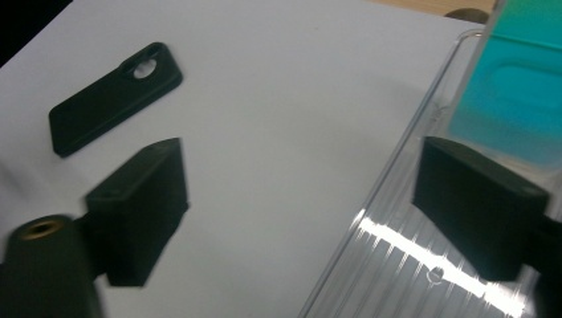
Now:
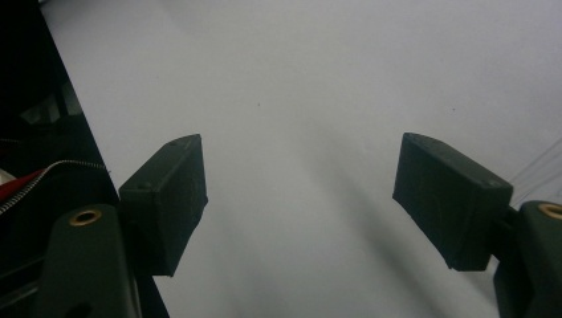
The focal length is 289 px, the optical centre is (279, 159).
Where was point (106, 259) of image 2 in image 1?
on the gripper
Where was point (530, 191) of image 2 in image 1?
out of view
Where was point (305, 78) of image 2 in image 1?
[145, 301]
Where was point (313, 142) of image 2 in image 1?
out of view
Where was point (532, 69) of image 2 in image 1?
[288, 274]
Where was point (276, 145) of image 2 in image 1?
out of view
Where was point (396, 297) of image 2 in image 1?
out of view
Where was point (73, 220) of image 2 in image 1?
on the gripper
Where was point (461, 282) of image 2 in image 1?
out of view
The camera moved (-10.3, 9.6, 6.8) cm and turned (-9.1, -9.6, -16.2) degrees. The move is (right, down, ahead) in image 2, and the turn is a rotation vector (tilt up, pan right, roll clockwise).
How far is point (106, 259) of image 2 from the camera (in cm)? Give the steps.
Same point in image 1: it moves with the camera, so can't triangulate
Depth by eye ~ 5.8 cm
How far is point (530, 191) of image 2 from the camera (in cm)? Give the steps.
Same point in image 1: out of view, so can't triangulate
Depth by eye ~ 12.2 cm
